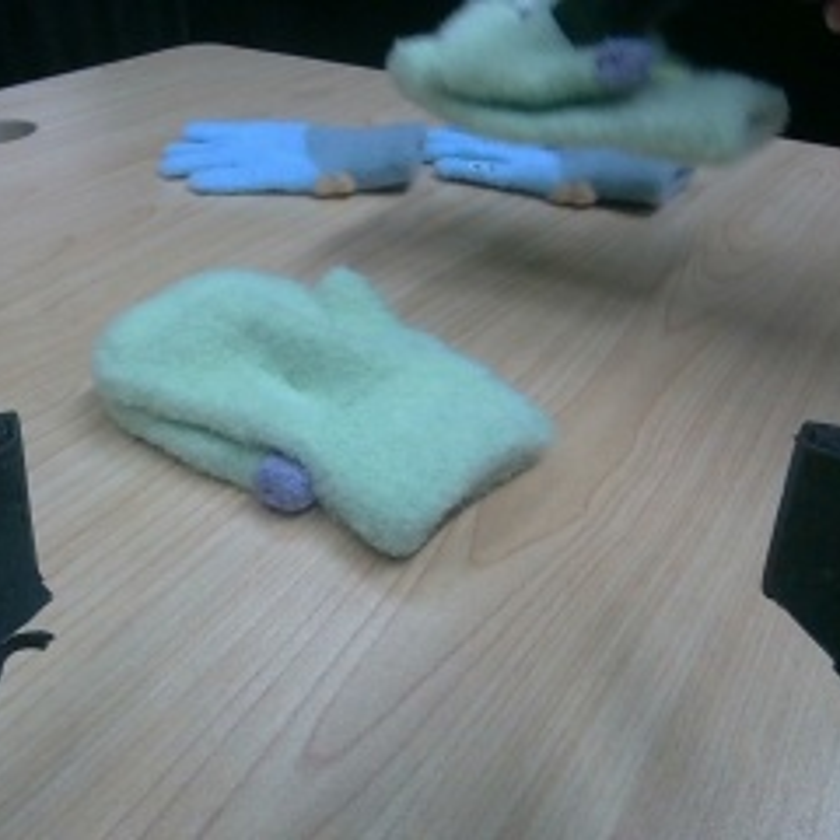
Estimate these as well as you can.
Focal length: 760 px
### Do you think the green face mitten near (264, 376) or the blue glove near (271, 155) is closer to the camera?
The green face mitten.

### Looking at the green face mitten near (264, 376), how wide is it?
10.7 cm.

